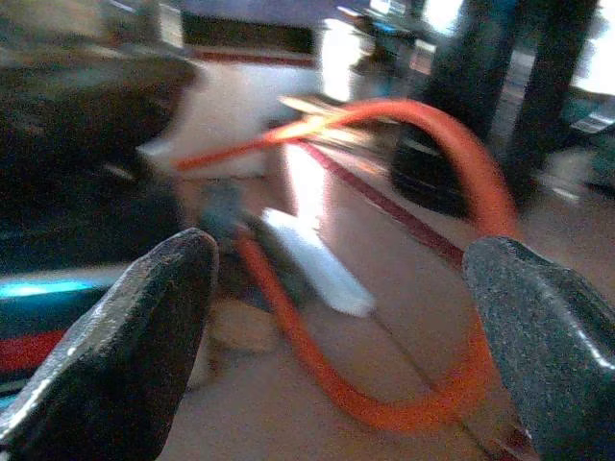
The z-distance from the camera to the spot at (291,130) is 53 centimeters.
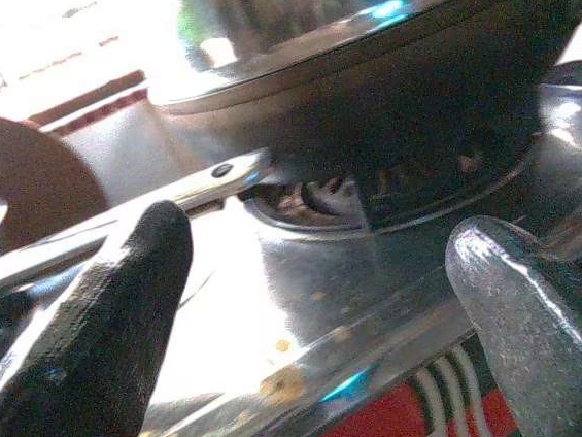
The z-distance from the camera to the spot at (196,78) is 21 centimeters.
